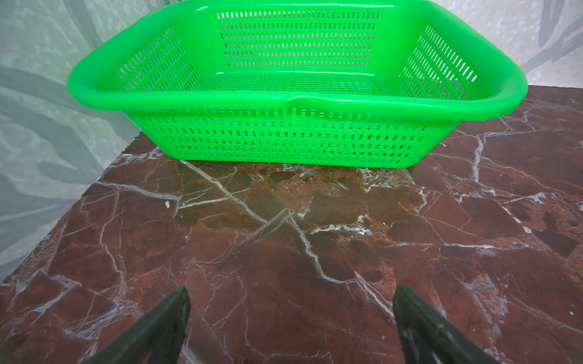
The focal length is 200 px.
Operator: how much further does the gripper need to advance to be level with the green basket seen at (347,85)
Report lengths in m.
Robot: 0.293 meters ahead.
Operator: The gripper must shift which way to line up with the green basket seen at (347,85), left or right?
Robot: Right, as far as I can tell.
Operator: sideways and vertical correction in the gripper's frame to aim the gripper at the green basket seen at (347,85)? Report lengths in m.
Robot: The gripper should go 0.091 meters to the right and 0.069 meters up.
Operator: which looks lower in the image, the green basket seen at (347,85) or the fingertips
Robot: In the image, the fingertips appear lower than the green basket seen at (347,85).
